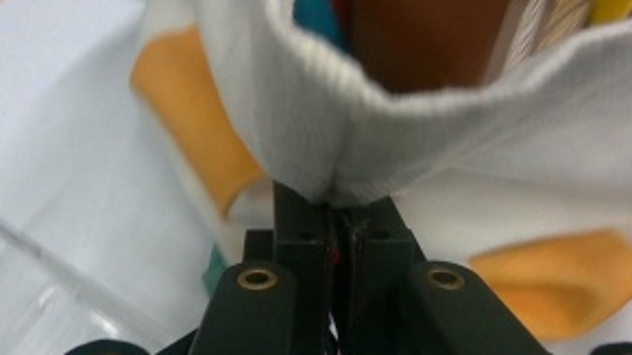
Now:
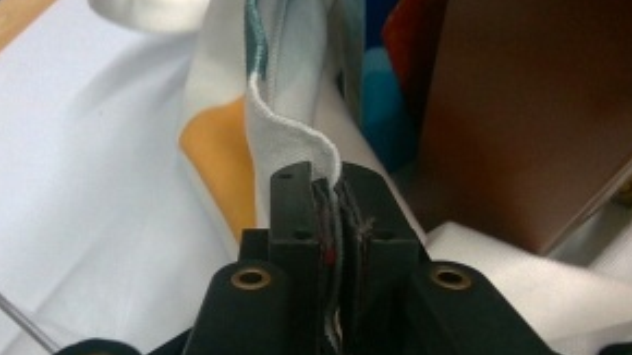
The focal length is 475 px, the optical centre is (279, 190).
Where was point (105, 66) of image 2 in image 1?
[66, 38]
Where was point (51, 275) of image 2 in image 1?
[11, 225]
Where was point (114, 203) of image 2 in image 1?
[74, 157]
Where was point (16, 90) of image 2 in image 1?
out of view
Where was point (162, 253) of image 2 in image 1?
[120, 198]
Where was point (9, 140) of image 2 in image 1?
out of view
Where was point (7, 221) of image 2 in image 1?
out of view
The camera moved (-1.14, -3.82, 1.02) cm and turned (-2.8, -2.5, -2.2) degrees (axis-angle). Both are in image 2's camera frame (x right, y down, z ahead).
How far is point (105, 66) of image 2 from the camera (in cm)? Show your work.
In image 1: (66, 38)
Lens distortion: small
Without the rotation = (66, 38) rotated by (2.8, 2.5, 2.2) degrees = (93, 7)
Disparity in y = 7 - 66 = -59 px
Pixels from centre = 7 - 190 = -183 px
Depth = (focal length * move down - pixels from centre * move ahead) / disparity = (475 * (-3.82) - (-183) * 1.02) / (-59) = (-1814.5 - (-186.66)) / (-59) = -1627.84 / (-59) = 27.6 cm
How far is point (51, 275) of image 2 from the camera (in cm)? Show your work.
In image 1: (11, 225)
Lens distortion: small
Without the rotation = (11, 225) rotated by (2.8, 2.5, 2.2) degrees = (37, 192)
Disparity in y = 192 - 275 = -83 px
Pixels from centre = 192 - 190 = 2 px
Depth = (focal length * move down - pixels from centre * move ahead) / disparity = (475 * (-3.82) - 2 * 1.02) / (-83) = (-1814.5 - 2.04) / (-83) = -1816.54 / (-83) = 21.9 cm
